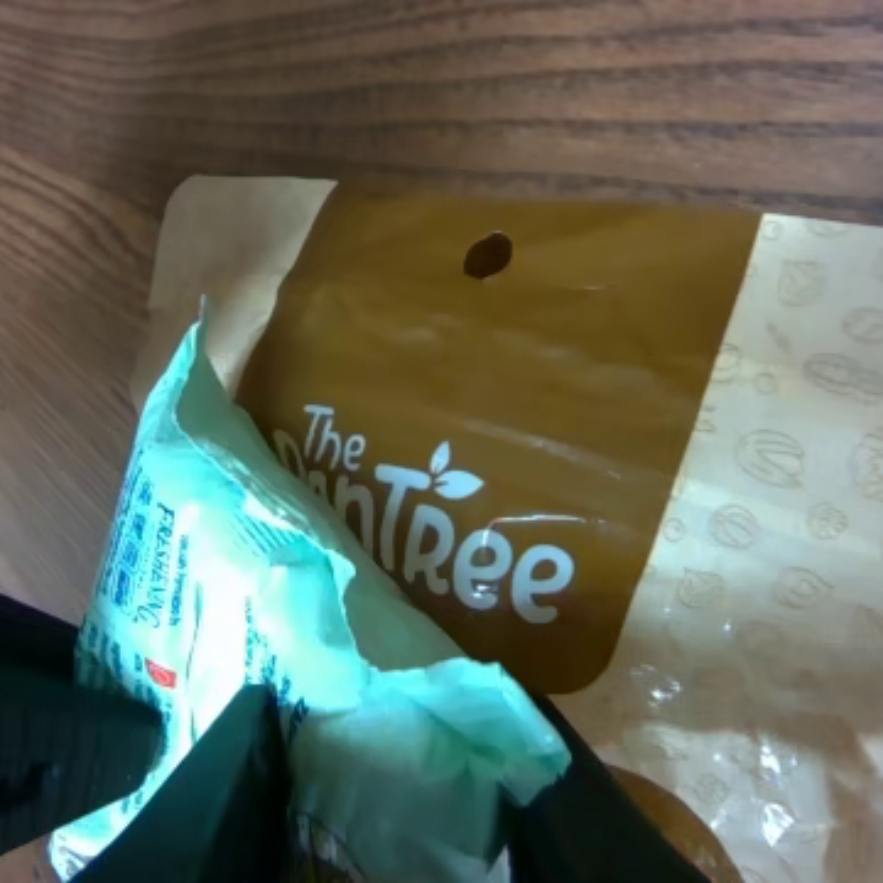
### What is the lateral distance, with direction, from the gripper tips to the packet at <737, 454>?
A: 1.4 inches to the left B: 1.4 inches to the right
B

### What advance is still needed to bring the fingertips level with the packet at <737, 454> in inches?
0.4 inches

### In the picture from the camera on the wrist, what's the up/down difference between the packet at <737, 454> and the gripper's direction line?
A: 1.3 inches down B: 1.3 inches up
B

